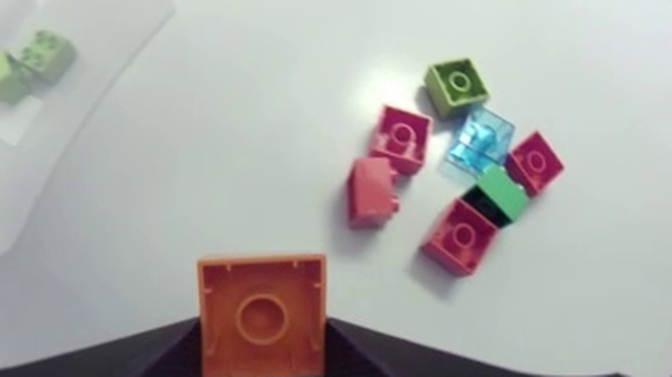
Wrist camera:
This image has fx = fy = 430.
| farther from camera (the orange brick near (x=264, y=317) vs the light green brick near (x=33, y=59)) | light green brick |
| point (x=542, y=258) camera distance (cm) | 25.5 |
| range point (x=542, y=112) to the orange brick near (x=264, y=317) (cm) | 26.9 |
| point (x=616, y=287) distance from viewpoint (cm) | 25.5 |
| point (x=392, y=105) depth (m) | 0.276 |
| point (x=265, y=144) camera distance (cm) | 25.8 |
